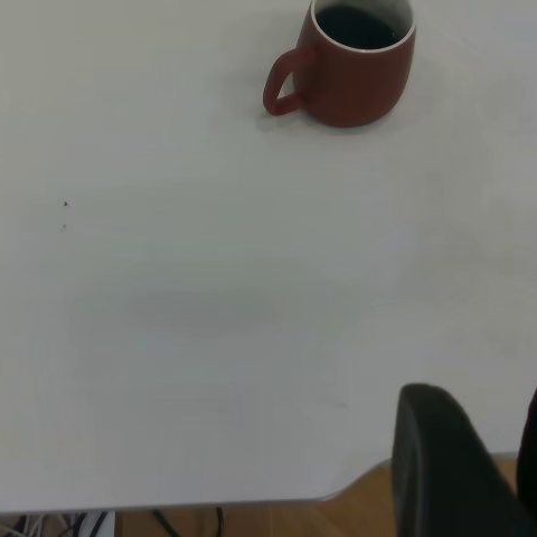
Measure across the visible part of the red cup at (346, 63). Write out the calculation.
Real size ≈ 10.8 cm
Edges: (274, 63), (411, 63)
Apparent size = 411 - 274 = 137 px
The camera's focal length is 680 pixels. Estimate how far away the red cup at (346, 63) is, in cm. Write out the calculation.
Depth = focal length · real size / apparent size = 680 · 10.8 / 137 = 53.6 cm
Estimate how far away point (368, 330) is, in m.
0.500
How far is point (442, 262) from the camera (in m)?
0.524
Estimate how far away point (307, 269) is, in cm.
52.3
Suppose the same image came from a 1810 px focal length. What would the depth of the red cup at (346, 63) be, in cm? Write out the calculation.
Depth = focal length · real size / apparent size = 1810 · 10.8 / 137 = 142.7 cm
